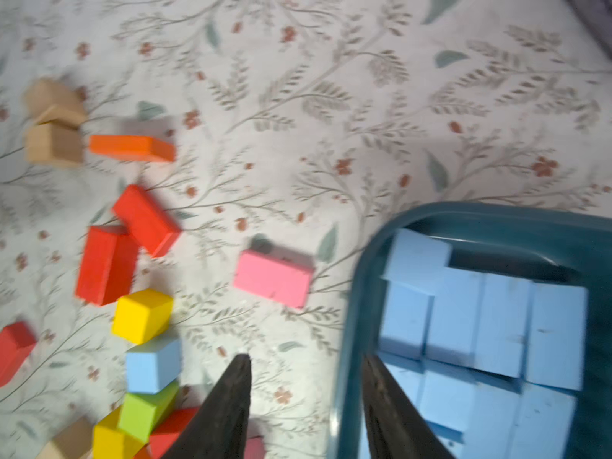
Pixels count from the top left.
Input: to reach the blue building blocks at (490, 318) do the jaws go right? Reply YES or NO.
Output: YES
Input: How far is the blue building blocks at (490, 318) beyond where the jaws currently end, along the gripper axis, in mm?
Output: around 63 millimeters
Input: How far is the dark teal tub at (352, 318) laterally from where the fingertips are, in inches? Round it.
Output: right by 1 inch
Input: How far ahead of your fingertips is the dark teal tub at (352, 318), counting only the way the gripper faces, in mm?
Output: around 39 millimeters
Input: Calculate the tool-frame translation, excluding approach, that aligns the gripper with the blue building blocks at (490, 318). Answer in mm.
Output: right by 119 millimeters; down by 38 millimeters
